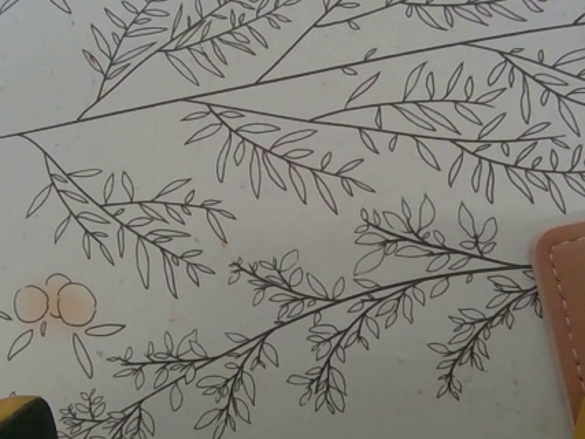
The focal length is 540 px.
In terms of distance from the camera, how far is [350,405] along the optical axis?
104 mm

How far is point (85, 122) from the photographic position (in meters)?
0.117

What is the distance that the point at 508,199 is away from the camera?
0.333 feet

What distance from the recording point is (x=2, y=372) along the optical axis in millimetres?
117

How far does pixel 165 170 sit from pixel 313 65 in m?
0.038

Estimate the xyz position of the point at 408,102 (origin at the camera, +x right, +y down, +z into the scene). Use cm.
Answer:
(2.3, -2.3, 10.6)

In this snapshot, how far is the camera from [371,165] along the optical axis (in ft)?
0.349

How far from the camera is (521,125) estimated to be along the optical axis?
102 mm

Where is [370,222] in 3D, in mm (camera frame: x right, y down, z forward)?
(15, 1, 106)

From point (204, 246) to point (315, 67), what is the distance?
0.043m

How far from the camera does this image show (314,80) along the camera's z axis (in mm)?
109

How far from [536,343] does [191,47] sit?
91 millimetres

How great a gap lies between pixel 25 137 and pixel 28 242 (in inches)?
0.91

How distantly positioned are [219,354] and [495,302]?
5.5cm

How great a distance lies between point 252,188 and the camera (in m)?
0.110

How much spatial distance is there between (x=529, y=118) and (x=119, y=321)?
9.2 cm

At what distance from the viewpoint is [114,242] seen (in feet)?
0.376

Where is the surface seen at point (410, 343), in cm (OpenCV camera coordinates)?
(2.3, 2.4, 10.3)
